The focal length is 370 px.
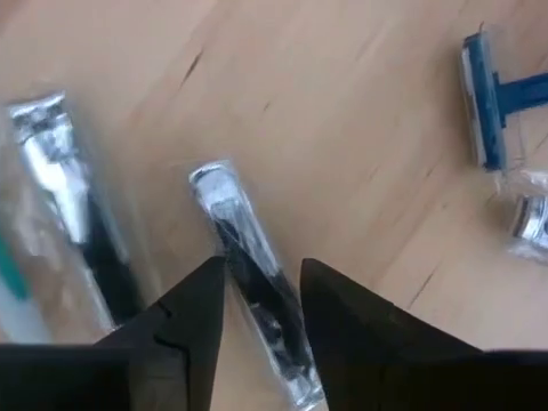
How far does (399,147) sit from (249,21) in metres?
0.059

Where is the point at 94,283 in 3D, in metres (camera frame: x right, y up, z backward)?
(-0.049, -0.021, -0.096)

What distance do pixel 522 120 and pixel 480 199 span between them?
0.029m

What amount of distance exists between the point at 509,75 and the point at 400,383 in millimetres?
112

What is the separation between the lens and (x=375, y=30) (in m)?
0.115

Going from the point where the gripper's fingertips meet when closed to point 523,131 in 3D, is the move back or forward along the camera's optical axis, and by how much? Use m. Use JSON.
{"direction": "forward", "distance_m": 0.019}

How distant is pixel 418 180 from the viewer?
0.122m

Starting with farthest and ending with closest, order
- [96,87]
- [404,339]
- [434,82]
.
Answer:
[434,82] > [96,87] > [404,339]

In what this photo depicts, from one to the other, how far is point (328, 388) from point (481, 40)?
4.12 inches

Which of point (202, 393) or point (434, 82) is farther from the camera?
point (434, 82)

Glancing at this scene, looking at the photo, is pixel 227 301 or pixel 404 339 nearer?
pixel 404 339

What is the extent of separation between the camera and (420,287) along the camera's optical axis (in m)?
0.125

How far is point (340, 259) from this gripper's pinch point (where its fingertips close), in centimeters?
2.3

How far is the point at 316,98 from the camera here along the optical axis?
0.369 ft

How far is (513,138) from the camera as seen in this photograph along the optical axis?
12.8 centimetres

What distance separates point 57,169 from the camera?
0.089 meters

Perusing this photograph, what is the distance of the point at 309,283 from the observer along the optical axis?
9.6 centimetres

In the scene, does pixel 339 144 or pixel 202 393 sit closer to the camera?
pixel 202 393

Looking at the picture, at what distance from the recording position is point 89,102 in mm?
98

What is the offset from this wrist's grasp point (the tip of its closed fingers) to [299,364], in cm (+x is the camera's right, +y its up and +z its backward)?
(0.8, -2.8, -0.2)

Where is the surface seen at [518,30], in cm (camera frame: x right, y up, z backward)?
(7.7, 5.6, -12.6)

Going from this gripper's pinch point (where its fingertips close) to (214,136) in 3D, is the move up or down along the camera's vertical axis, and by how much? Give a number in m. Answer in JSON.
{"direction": "up", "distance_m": 0.039}

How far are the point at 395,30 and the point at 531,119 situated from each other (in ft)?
0.179

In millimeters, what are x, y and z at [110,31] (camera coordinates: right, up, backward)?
(-45, 48, -98)

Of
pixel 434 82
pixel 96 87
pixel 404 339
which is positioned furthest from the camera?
pixel 434 82

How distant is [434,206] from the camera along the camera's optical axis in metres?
0.124

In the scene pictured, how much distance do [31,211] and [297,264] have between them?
78 millimetres
